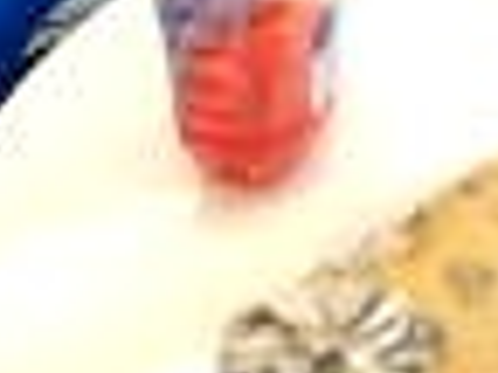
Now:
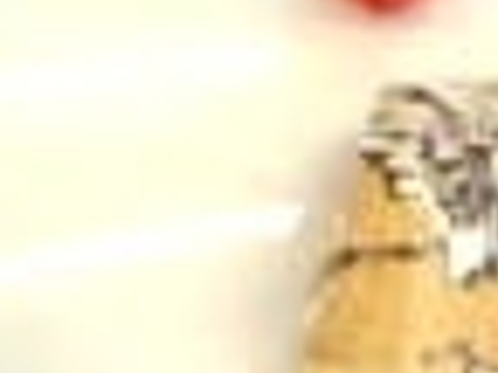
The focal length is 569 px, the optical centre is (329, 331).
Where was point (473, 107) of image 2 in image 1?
[318, 308]
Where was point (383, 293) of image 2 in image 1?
out of view
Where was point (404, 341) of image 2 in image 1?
out of view
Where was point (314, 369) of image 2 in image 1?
out of view
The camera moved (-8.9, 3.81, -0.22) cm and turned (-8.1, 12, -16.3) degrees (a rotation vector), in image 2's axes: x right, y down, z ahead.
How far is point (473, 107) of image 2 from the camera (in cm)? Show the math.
In image 1: (318, 308)
Lens distortion: too large to triangulate
Depth ≈ 19.5 cm
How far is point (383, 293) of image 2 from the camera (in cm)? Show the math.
In image 1: out of view, so can't triangulate
Depth ≈ 17.2 cm
